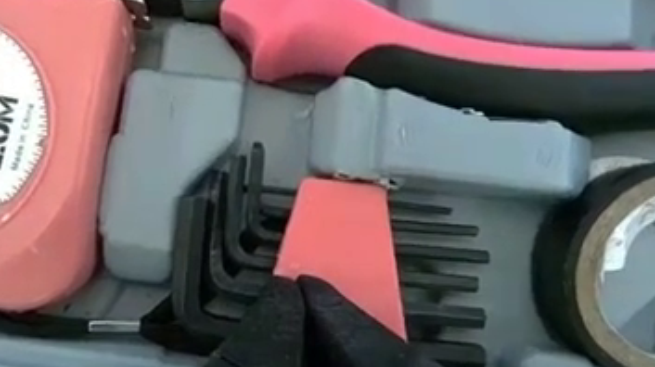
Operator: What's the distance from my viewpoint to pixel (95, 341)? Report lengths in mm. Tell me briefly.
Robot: I'd say 101 millimetres.
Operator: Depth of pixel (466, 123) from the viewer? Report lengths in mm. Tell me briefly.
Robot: Roughly 112 millimetres.
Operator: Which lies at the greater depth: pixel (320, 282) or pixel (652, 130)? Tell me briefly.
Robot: Pixel (652, 130) sits farther back.
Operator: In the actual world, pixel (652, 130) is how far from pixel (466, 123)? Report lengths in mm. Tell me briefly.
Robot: approx 40 millimetres
